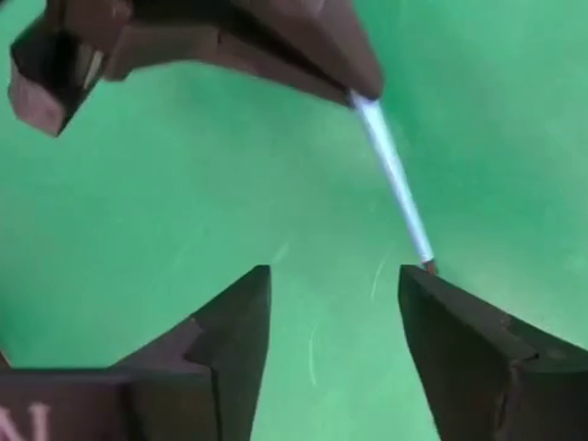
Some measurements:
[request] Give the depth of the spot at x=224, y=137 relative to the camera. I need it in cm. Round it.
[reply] The depth is 20 cm.
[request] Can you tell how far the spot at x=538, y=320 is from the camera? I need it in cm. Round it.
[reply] Approximately 16 cm.
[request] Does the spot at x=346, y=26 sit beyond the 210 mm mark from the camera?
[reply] no
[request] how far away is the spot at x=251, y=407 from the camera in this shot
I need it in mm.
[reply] Looks like 85 mm.
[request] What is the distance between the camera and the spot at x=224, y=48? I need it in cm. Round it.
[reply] Maybe 12 cm.
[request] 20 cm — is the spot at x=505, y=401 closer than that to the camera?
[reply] yes
